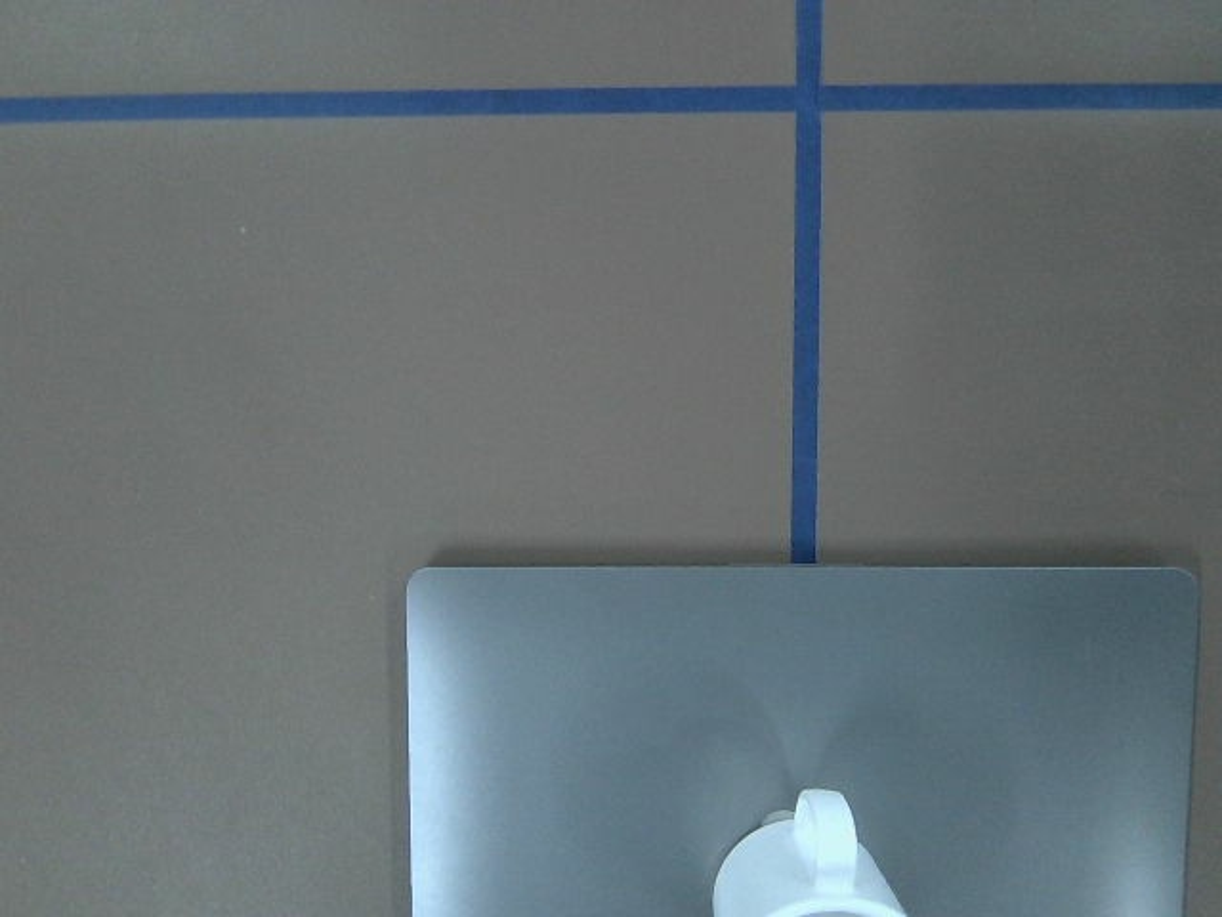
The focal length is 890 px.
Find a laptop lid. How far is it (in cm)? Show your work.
Location: (764, 705)
Endpoints: (409, 741), (1190, 741)
Apparent size = 1190 - 409 = 781 px
Physical size ~ 30.4 cm
Distance = focal length * physical size / apparent size = 890 * 30.4 / 781 = 34.6 cm
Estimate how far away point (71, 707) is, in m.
0.363
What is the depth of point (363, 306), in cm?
34.9
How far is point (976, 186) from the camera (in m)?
0.338
